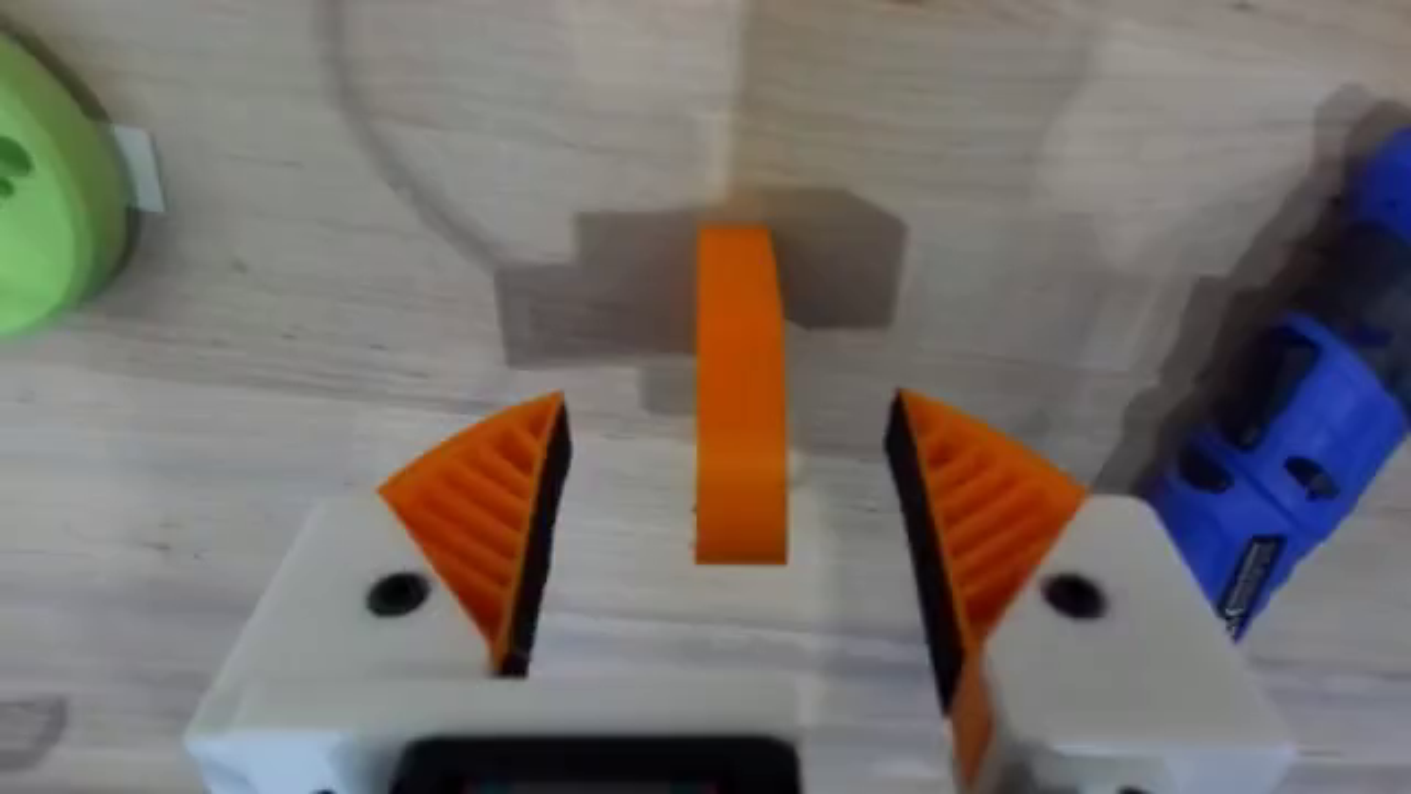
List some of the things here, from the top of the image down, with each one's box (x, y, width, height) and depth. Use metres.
1. green round object: [0, 35, 128, 302], 0.191 m
2. blue plastic toy: [1144, 130, 267, 507], 0.213 m
3. orange rectangular block: [697, 227, 90, 338], 0.169 m

